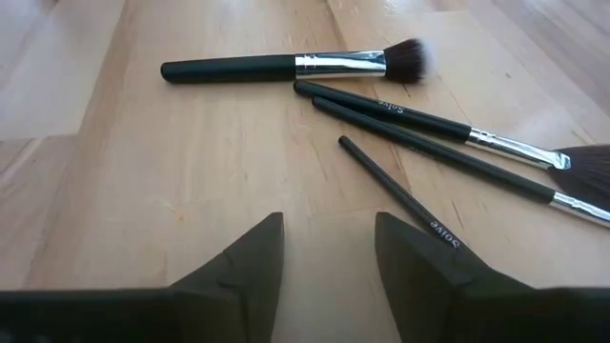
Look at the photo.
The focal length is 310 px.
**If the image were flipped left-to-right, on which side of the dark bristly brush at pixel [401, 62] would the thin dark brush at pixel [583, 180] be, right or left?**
left

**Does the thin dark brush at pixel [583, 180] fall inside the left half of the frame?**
no

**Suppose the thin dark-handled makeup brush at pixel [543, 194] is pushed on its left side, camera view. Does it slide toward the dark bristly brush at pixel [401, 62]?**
no

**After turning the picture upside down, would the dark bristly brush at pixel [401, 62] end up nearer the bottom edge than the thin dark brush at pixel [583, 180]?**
yes

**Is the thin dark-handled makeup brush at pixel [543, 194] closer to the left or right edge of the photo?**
right

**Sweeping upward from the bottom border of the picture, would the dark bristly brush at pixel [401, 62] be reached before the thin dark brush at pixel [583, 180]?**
no

